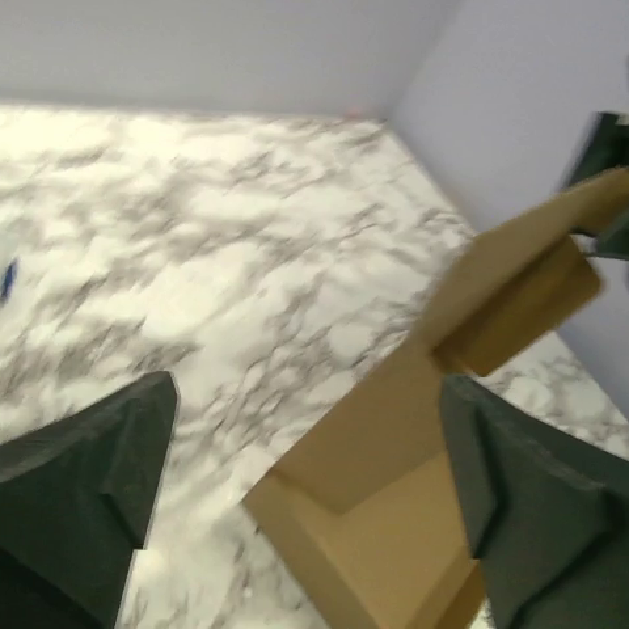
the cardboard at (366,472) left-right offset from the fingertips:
2.9 centimetres to the right
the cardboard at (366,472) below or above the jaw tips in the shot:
below
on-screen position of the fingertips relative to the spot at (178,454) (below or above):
above
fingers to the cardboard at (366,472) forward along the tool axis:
5.5 centimetres
